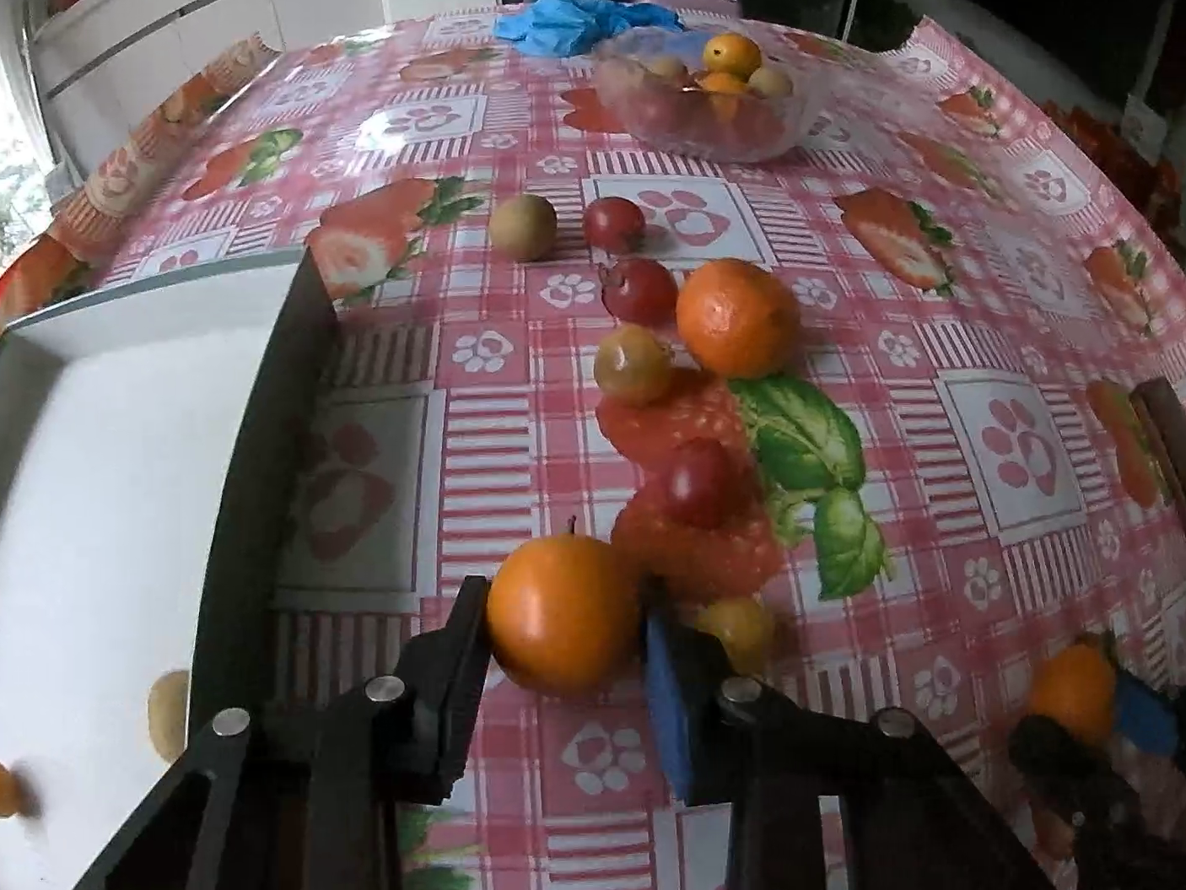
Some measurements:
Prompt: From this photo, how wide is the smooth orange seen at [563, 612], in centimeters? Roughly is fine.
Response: The smooth orange seen at [563, 612]: about 3 centimeters.

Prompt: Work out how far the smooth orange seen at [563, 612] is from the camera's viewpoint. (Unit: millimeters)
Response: It's about 97 millimeters away.

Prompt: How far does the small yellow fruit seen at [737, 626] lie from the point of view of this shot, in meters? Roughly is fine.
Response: Approximately 0.11 meters.

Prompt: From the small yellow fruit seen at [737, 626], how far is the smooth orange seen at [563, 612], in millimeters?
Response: 43 millimeters

